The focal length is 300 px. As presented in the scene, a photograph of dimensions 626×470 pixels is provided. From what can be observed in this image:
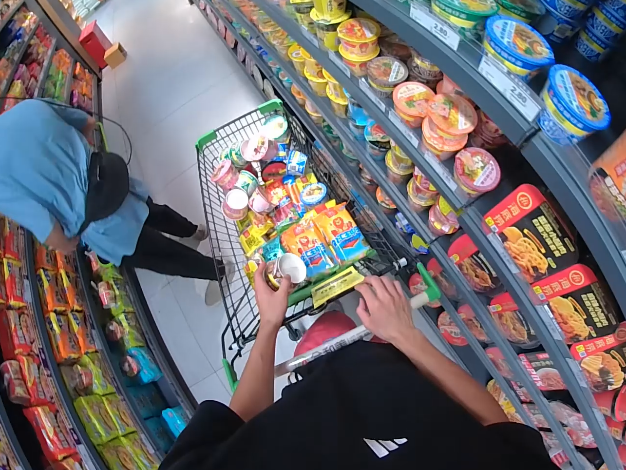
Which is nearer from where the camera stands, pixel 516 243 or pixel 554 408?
pixel 516 243

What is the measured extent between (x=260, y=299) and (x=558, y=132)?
629 millimetres

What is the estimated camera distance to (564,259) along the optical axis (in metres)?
0.39

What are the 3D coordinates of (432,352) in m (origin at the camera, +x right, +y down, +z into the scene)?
(0.214, 0.218, 0.493)

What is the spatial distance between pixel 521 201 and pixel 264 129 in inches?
35.17

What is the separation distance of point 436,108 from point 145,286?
1.81m

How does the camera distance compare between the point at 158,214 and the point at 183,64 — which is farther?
the point at 183,64

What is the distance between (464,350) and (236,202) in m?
1.18

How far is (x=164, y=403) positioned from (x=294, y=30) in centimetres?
184.7

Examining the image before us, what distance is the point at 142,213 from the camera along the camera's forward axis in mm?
915

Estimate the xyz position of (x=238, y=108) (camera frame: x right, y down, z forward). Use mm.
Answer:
(-551, -884, 1963)

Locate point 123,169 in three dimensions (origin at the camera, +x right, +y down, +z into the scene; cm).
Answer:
(-61.6, -19.9, 81.1)

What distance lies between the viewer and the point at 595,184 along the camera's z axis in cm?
24.2

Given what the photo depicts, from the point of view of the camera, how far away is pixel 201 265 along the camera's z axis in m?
1.62

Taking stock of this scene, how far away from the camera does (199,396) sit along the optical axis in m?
1.46

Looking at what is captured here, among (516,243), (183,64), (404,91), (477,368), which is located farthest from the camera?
(183,64)

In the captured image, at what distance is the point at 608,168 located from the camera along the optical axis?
21.0 cm

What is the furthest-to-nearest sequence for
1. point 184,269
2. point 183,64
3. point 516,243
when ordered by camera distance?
point 183,64 → point 184,269 → point 516,243

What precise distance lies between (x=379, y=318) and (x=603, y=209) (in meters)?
0.44

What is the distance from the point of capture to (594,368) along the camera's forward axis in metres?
0.37

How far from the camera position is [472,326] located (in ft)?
3.14

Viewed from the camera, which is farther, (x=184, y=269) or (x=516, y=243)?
(x=184, y=269)

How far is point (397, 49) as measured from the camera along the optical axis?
2.030 feet
